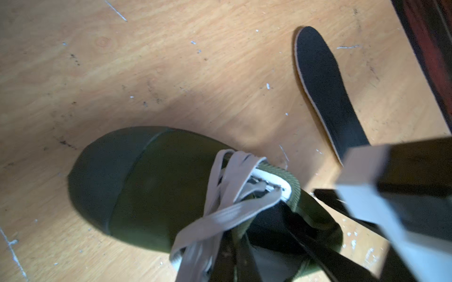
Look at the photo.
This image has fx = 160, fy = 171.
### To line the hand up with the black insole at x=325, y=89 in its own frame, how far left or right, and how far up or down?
Right: 0.148m and up: 0.045m.

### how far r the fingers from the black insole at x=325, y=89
0.247m.

